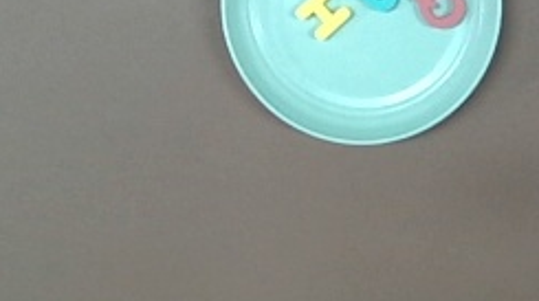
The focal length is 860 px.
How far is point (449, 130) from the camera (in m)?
0.643
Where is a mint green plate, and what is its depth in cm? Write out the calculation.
Pixel: (408, 58)
Edges: (223, 4), (500, 4)
Apparent span = 500 - 223 = 277 px
Actual span ~ 19.8 cm
Distance = focal length * actual span / apparent span = 860 * 19.8 / 277 = 61.5 cm
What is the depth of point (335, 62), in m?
0.633
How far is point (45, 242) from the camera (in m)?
0.673
